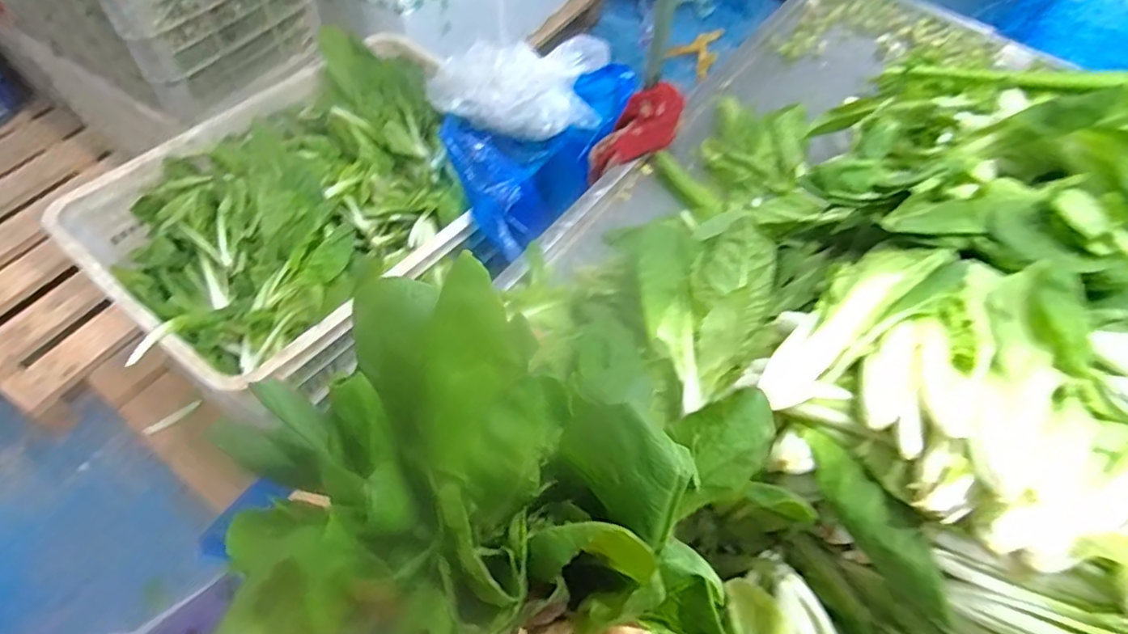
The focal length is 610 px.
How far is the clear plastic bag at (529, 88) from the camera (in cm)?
89.8
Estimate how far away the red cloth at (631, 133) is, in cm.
74.1
